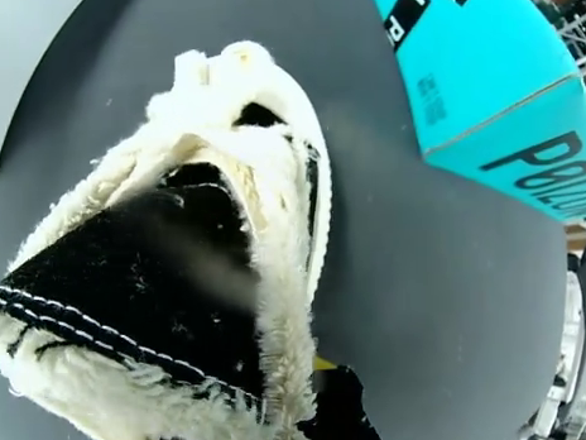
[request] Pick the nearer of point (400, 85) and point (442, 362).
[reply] It looks like point (442, 362) is nearer.
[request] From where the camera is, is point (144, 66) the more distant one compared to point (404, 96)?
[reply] no
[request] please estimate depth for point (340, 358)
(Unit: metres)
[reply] Somewhere near 0.155 m.
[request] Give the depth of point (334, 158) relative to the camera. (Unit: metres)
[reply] About 0.180 m from the camera.
